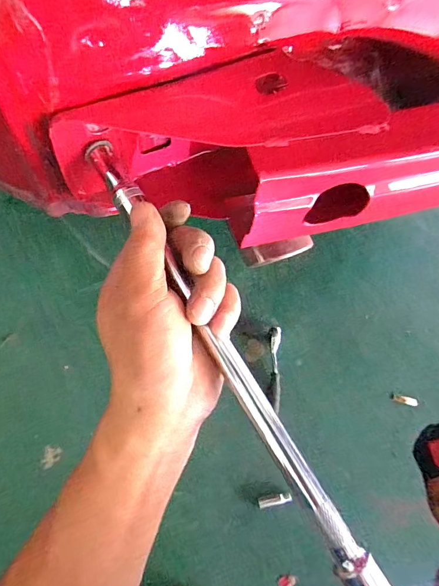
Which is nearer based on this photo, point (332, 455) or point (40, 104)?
point (40, 104)

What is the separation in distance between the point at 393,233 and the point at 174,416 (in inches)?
28.53

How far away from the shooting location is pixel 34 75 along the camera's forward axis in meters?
0.189

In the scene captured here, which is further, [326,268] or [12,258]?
[326,268]

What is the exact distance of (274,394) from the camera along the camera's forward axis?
0.631 metres

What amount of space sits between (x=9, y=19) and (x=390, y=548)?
751 mm

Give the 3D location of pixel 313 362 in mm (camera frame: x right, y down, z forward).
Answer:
(167, 122, 676)

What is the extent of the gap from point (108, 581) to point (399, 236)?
30.54 inches

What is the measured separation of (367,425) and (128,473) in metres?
0.544

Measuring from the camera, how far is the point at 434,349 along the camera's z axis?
2.313 ft

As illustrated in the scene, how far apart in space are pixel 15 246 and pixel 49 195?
46.5 cm

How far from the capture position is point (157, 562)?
1.795ft

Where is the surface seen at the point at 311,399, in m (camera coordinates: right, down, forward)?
(0.155, 0.180, 0.652)

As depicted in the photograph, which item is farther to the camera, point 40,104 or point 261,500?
point 261,500

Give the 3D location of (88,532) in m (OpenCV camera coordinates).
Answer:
(-0.072, 0.130, 0.207)

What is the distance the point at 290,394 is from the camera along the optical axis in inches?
25.81

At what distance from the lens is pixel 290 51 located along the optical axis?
0.269 meters

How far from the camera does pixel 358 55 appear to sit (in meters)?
0.306

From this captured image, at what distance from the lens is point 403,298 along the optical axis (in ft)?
2.420

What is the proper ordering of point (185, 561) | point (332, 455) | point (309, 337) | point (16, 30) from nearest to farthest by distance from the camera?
point (16, 30)
point (185, 561)
point (332, 455)
point (309, 337)

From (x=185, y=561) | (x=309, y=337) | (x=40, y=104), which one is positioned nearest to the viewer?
(x=40, y=104)

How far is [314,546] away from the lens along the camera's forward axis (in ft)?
1.819
